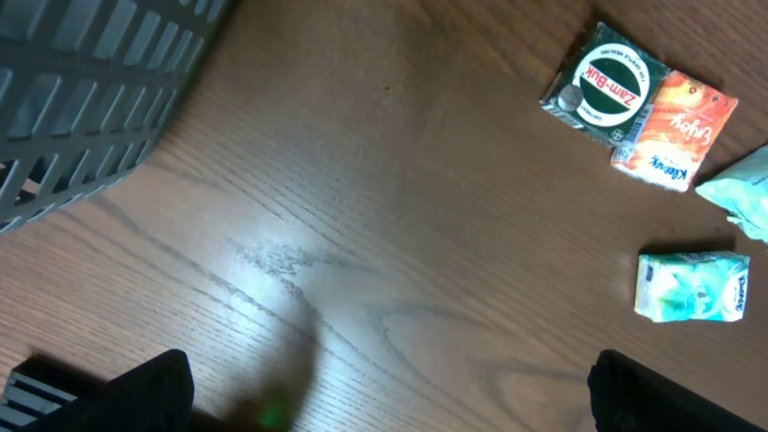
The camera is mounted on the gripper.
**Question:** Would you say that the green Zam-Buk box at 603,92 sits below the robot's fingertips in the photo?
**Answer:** no

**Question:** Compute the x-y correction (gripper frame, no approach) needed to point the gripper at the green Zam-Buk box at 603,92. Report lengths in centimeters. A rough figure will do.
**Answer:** 15 cm right, 3 cm up

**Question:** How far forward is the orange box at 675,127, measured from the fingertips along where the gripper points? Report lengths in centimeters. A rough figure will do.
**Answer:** 22 cm

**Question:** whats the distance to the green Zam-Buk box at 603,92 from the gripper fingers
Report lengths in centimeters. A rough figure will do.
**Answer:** 28 cm

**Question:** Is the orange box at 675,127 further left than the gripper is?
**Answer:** no

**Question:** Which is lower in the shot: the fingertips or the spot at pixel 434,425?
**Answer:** the spot at pixel 434,425

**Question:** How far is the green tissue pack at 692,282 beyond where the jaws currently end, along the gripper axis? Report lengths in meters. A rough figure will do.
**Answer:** 0.20 m

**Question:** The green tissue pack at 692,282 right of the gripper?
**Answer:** yes

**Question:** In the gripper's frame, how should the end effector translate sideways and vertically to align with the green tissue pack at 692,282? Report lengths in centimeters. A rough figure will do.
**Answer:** 24 cm right, 10 cm down

